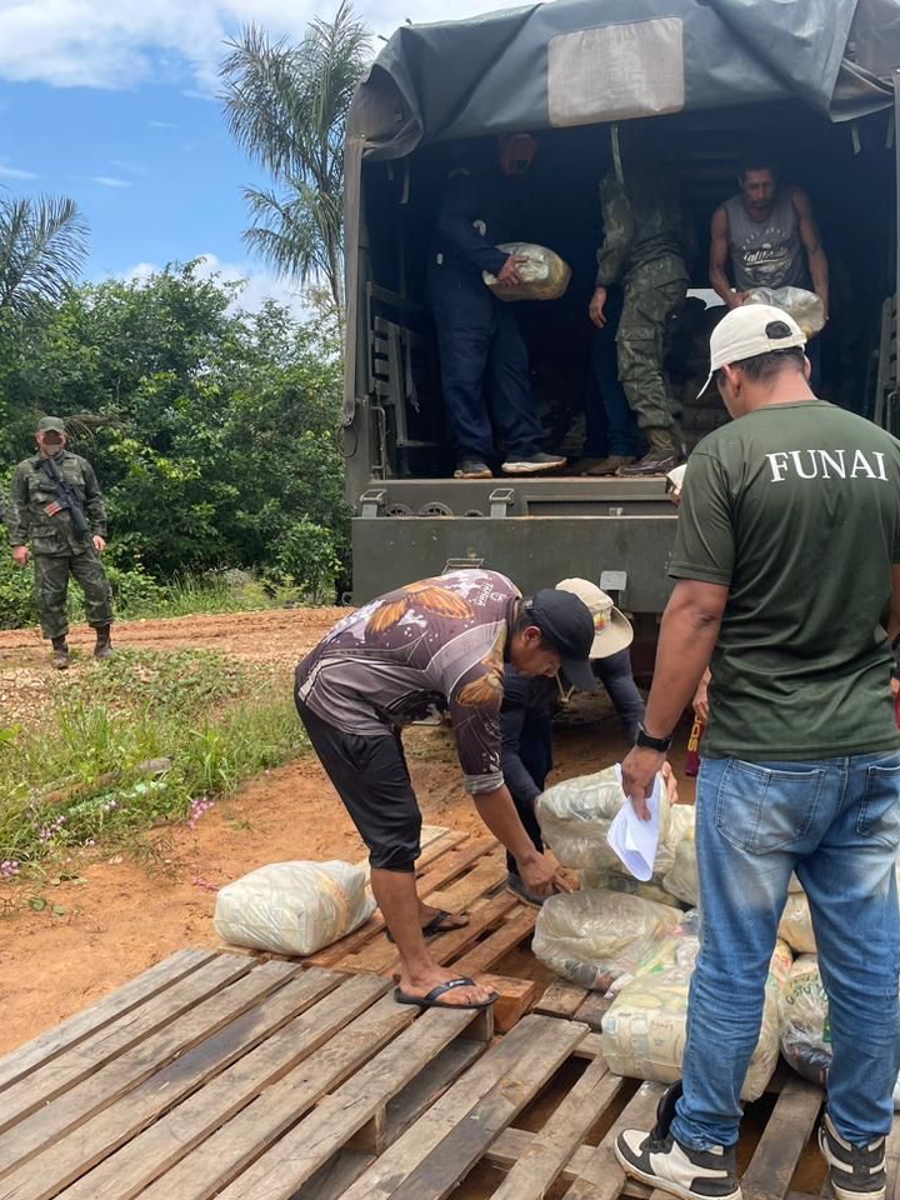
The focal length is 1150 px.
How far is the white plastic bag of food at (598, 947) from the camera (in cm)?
300.4
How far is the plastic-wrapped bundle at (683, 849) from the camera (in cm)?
306.4
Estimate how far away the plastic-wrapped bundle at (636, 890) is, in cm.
314.3
